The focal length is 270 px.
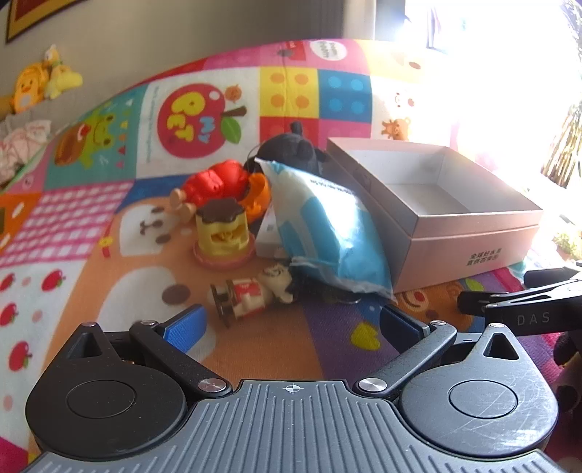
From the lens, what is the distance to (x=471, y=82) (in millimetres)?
457

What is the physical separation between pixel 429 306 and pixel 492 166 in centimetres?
56.1

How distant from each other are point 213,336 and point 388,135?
1.478 feet

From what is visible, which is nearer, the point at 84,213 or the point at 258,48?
the point at 84,213

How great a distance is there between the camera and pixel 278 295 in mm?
167

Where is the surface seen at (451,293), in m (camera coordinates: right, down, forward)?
(0.135, 0.045, 0.198)

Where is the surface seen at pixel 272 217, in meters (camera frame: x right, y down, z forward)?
(-0.017, -0.021, 0.253)

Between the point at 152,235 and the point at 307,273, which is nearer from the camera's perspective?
the point at 307,273

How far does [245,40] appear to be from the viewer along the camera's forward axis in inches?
38.27

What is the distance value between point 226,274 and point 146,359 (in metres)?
0.135

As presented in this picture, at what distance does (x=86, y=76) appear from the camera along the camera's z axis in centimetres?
83.2

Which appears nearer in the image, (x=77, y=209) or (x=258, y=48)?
(x=77, y=209)

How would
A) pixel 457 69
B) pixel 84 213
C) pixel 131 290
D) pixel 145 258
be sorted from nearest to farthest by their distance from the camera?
1. pixel 131 290
2. pixel 145 258
3. pixel 84 213
4. pixel 457 69

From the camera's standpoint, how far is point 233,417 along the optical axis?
0.049 m

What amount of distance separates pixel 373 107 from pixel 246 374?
0.460 m

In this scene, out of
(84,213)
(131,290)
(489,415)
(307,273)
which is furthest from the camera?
(84,213)

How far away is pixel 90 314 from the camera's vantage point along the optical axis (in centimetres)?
16.2

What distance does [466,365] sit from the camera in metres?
0.061

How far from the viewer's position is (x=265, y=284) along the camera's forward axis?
0.551ft

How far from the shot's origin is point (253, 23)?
92.9cm

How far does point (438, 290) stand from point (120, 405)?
0.225 meters

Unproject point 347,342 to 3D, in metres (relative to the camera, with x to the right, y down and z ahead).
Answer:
(0.036, 0.065, 0.163)

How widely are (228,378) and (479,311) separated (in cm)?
17.3
